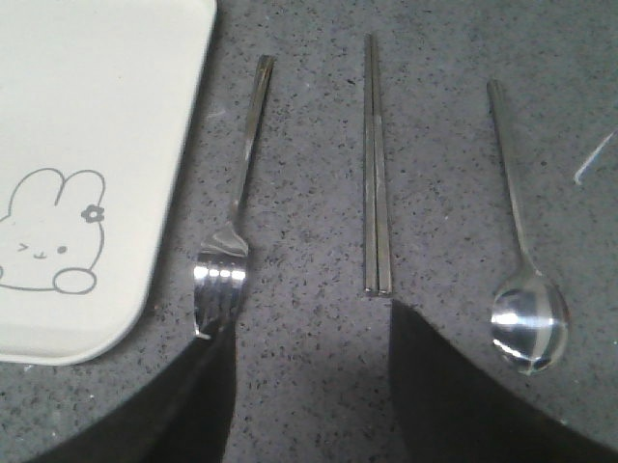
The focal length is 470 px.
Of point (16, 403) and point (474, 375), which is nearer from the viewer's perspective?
point (474, 375)

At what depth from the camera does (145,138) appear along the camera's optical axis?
27.8 centimetres

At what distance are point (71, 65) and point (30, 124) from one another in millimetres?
50

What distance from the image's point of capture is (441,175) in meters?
0.272

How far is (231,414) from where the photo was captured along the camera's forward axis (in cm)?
10.5

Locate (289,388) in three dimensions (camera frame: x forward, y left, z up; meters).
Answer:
(0.216, 0.008, -0.076)

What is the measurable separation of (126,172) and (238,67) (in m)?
0.102

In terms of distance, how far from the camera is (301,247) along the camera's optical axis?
24.9 cm

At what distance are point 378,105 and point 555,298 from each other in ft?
0.477

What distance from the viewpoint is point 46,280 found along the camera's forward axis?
0.771 ft

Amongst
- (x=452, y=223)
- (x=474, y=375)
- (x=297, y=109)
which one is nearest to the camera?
(x=474, y=375)

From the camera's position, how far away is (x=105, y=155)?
27.1 cm

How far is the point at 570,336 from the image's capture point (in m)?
0.230

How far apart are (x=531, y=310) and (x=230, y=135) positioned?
188mm

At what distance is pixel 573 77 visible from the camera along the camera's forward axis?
312mm

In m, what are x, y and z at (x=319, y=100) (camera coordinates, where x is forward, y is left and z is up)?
(0.297, -0.008, 0.075)

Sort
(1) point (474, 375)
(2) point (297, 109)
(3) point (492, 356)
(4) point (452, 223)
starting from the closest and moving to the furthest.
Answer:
(1) point (474, 375) → (3) point (492, 356) → (4) point (452, 223) → (2) point (297, 109)

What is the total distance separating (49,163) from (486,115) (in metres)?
0.257

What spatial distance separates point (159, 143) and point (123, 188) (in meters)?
0.035

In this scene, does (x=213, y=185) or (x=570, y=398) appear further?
(x=213, y=185)

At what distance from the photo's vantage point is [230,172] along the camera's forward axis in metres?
0.270

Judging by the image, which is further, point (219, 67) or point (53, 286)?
point (219, 67)

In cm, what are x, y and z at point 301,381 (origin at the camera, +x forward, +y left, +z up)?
(21.7, 0.2, -7.3)
